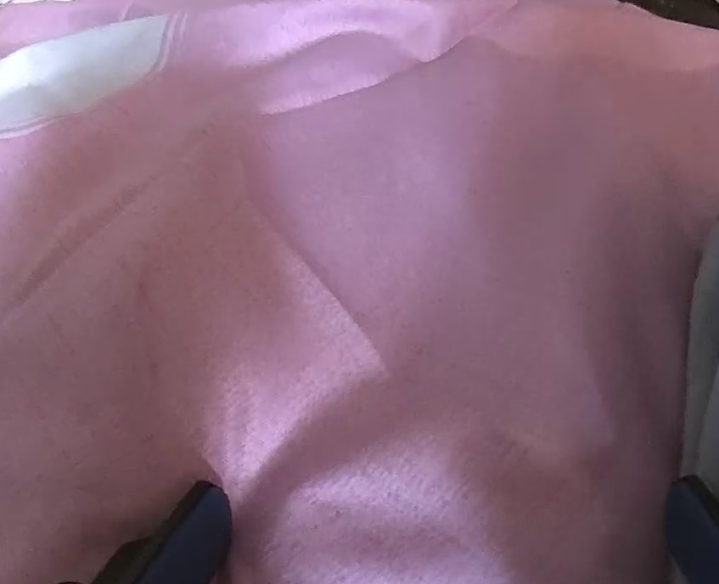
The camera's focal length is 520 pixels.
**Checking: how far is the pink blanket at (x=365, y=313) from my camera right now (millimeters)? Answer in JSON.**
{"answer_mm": 132}

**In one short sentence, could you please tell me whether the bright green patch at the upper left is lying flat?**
The patch at the upper left is actually whitish, not bright green.

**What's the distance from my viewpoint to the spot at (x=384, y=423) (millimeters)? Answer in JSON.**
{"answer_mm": 113}

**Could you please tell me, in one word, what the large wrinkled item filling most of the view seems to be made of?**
Fabric

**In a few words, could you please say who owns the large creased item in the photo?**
Sorry, I can't tell from a photo.

